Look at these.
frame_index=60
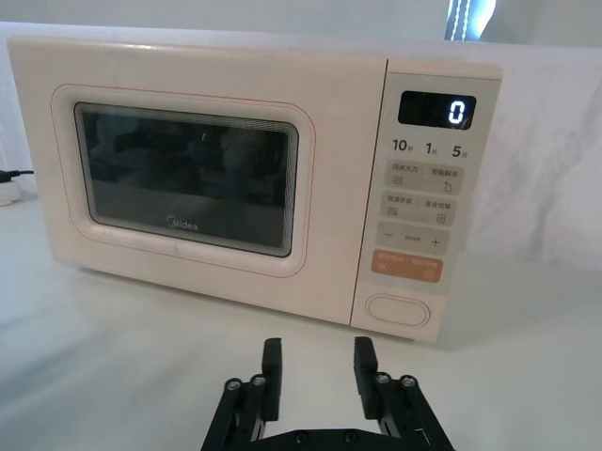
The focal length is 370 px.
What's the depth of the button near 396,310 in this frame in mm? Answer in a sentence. In this image, the depth of the button near 396,310 is roughly 338 mm.
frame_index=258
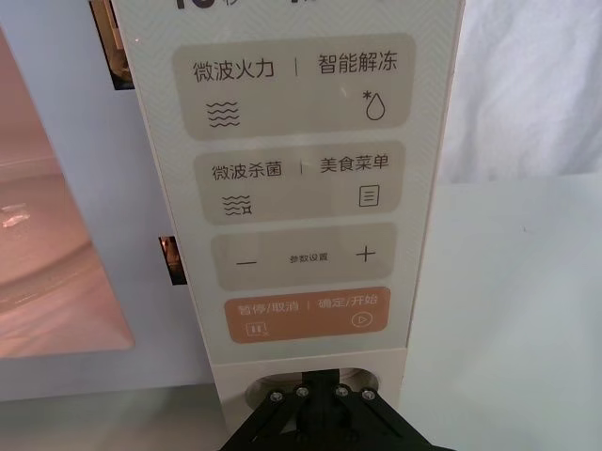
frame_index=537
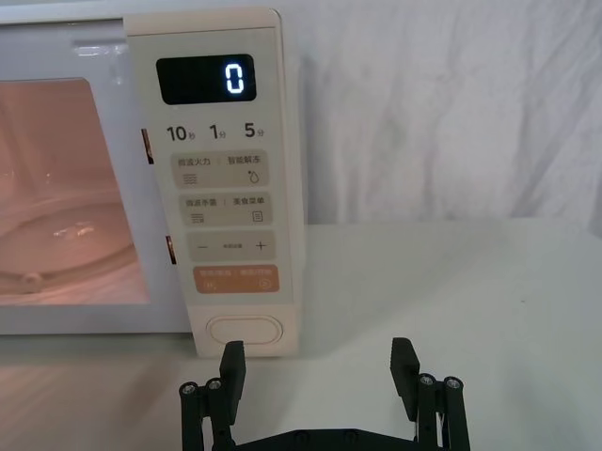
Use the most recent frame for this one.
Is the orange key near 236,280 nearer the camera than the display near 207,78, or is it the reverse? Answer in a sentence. The nearer to the camera, of the orange key near 236,280 and the display near 207,78, is the display.
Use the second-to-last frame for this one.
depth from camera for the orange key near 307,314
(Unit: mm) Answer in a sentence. The camera sees the orange key near 307,314 at a depth of 134 mm.
